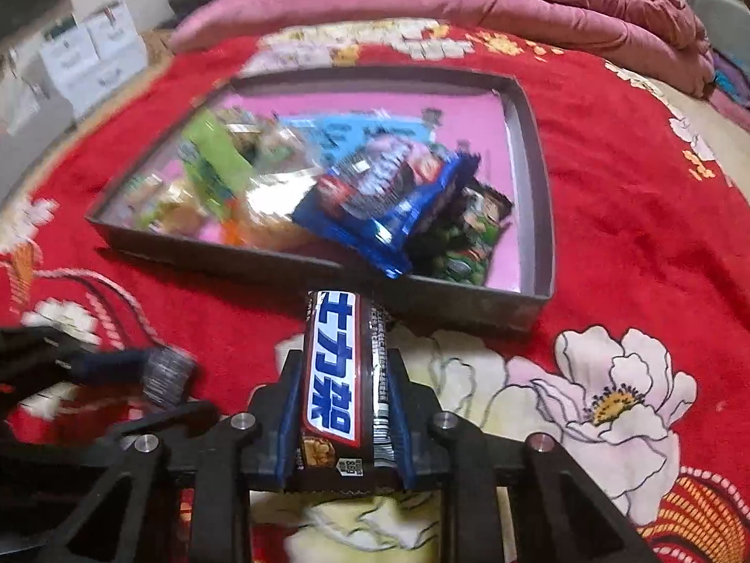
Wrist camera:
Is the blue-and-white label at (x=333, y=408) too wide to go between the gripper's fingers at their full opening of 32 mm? No.
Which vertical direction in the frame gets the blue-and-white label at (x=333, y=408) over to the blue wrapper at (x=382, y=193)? Up.
